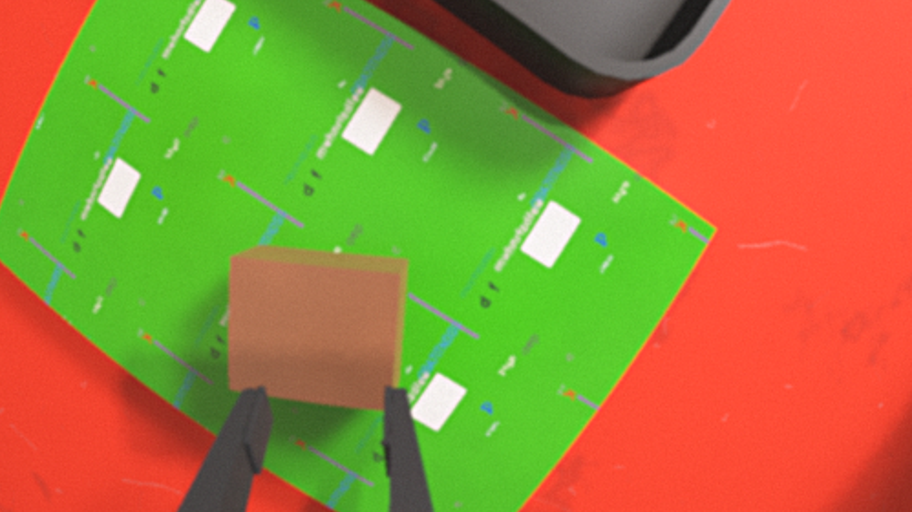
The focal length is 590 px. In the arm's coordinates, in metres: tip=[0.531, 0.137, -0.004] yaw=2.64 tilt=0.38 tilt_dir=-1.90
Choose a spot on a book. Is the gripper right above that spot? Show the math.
Book: pixel (349, 158)
Spot straight below the gripper: (343, 373)
Error right in the image ≈ 0.000 m
Error up in the image ≈ 0.048 m
Image right, in the arm's axes = (cos(yaw), sin(yaw)) = (cos(2.64), sin(2.64)) = (-0.877, 0.481)
Image up, in the arm's axes = (-sin(yaw), cos(yaw)) = (-0.481, -0.877)
Move = error right * image right + error up * image up = 0.000 * (-0.877, 0.481) + 0.048 * (-0.481, -0.877) = (-0.023, -0.042) m
New position = tip + move = (0.531, 0.137) + (-0.023, -0.042) = (0.508, 0.095) m
Length of the move = sqrt((-0.023)^2 + (-0.042)^2) = 0.048 m
Lined up (within 0.02 m)? 0.048 >= 0.02, so no
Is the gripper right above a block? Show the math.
Block: pixel (317, 324)
Spot straight below the gripper: (343, 373)
Error right in the image ≈ -0.005 m
Error up in the image ≈ 0.011 m
Image right, in the arm's axes = (cos(yaw), sin(yaw)) = (cos(2.64), sin(2.64)) = (-0.877, 0.481)
Image up, in the arm's axes = (-sin(yaw), cos(yaw)) = (-0.481, -0.877)
Move = error right * image right + error up * image up = -0.005 * (-0.877, 0.481) + 0.011 * (-0.481, -0.877) = (-0.001, -0.012) m
New position = tip + move = (0.531, 0.137) + (-0.001, -0.012) = (0.530, 0.125) m
Length of the move = sqrt((-0.001)^2 + (-0.012)^2) = 0.012 m
Lined up (within 0.02 m)? 0.012 < 0.02, so yes
